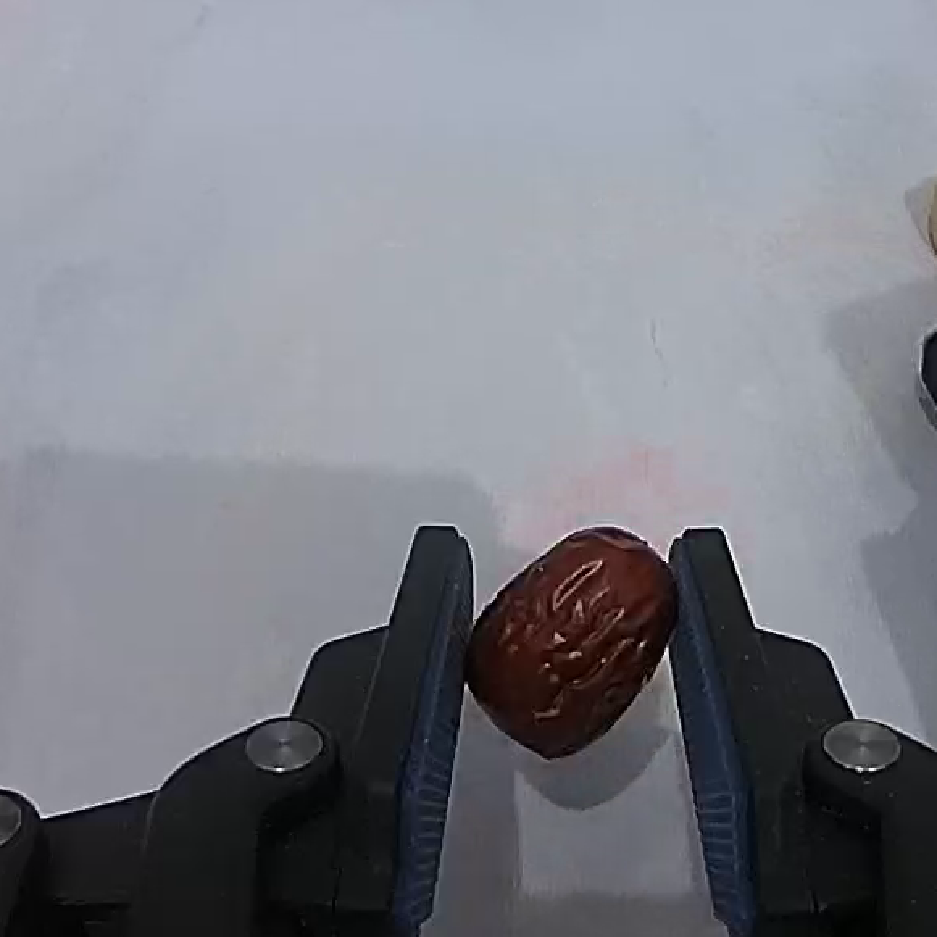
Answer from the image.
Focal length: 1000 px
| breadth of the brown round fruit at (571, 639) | 1.9cm |
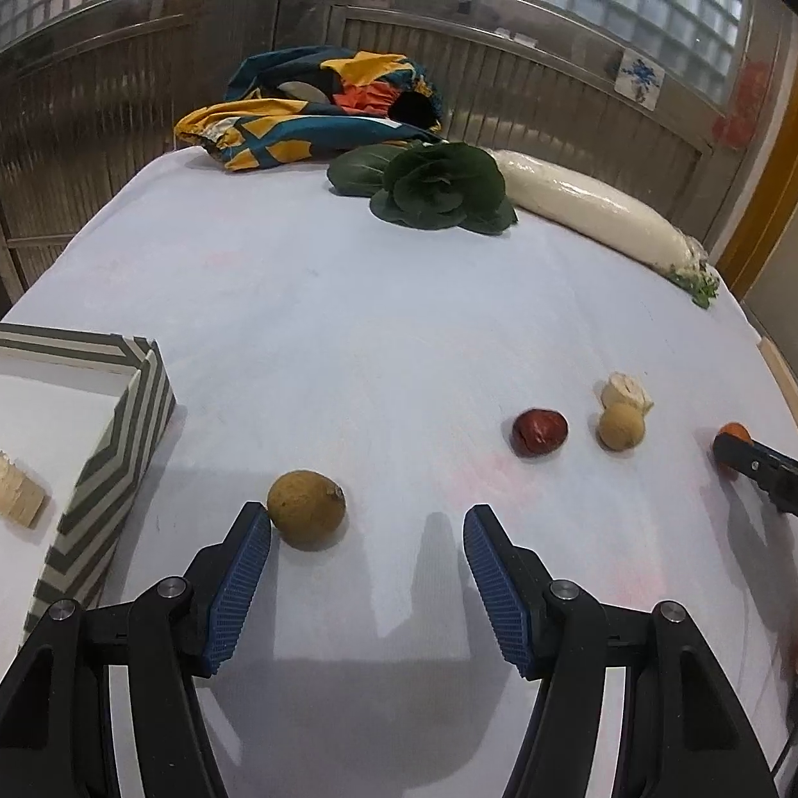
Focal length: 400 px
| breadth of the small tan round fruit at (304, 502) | 2.5cm |
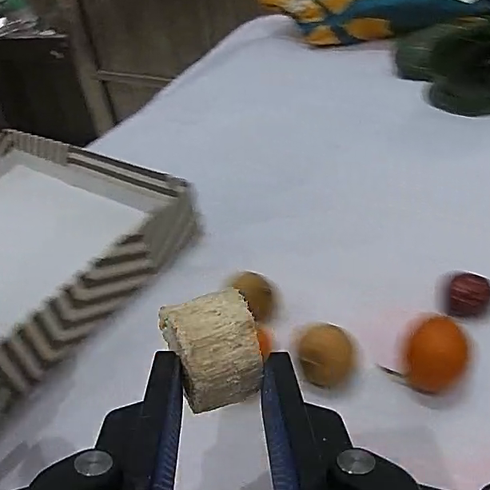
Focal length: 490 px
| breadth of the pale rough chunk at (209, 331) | 1.9cm |
